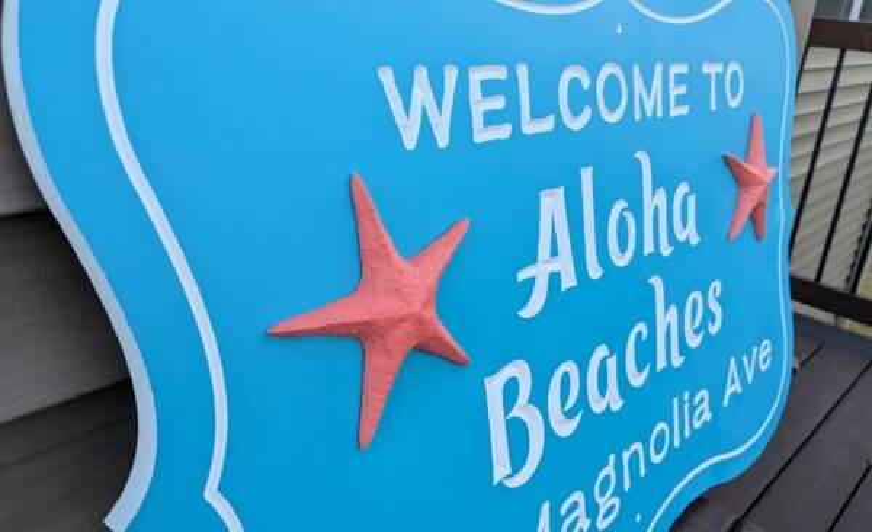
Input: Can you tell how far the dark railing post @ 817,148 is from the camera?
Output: 2.92 meters.
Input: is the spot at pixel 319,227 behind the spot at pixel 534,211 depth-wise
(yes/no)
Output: No.
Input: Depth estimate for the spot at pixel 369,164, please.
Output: 1.24 meters.
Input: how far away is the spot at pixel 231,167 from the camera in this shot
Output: 1.14 meters.
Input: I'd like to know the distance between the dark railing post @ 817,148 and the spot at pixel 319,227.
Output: 2.07 meters.
